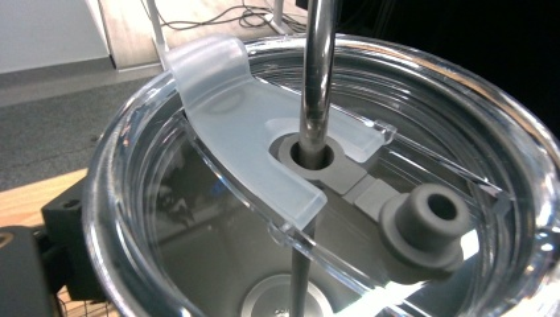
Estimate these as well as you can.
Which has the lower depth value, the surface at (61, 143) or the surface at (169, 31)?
The surface at (61, 143).
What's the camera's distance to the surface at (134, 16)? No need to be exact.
1.9 m.
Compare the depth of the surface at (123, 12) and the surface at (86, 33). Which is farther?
The surface at (123, 12).
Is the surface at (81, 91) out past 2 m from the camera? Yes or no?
No.
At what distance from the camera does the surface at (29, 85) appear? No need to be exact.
1.4 m.
